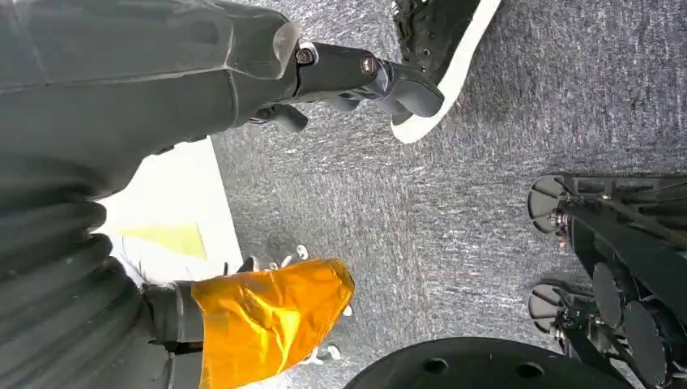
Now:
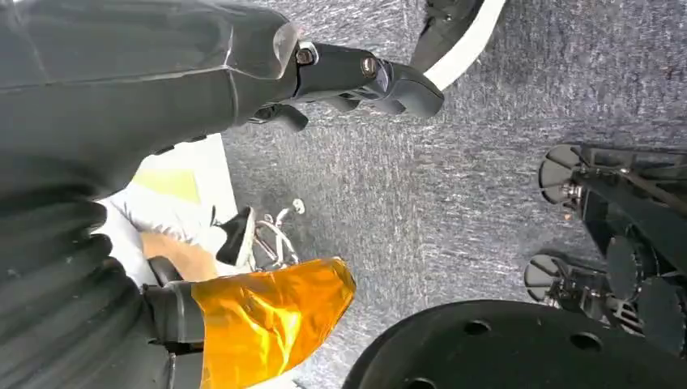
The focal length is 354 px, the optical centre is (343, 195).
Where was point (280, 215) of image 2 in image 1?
[285, 262]
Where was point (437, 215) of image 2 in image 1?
[437, 253]
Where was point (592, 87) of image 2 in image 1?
[566, 121]
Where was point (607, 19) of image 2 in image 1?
[568, 60]
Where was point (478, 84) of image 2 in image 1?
[460, 125]
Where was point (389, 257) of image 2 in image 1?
[394, 297]
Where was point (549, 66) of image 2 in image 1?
[523, 104]
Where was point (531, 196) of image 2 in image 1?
[524, 227]
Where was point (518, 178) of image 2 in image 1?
[510, 211]
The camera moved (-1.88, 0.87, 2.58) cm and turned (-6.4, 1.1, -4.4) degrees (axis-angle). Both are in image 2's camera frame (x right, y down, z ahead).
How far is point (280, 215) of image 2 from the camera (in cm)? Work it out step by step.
Match in image 1: (285, 262)
Lens distortion: small
Corrected for the turn = (285, 262) rotated by (6.4, -1.1, 4.4) degrees = (275, 217)
Shift in x = 275 − 280 = -5 px, too small to triangulate
Depth ≈ 100.9 cm
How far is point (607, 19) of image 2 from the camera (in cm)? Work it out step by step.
Match in image 1: (568, 60)
Lens distortion: small
Corrected for the turn = (568, 60) rotated by (6.4, -1.1, 4.4) degrees = (581, 33)
Shift in x = 581 − 607 = -26 px
Pixels from centre = 581 − 343 = 238 px
Depth = (focal length × move right − pixels from centre × move ahead) / shift = (354 × (-1.88) − 238 × 2.58) / (-26) = (-665.52 − 614.04) / (-26) = -1279.56 / (-26) = 49.2 cm
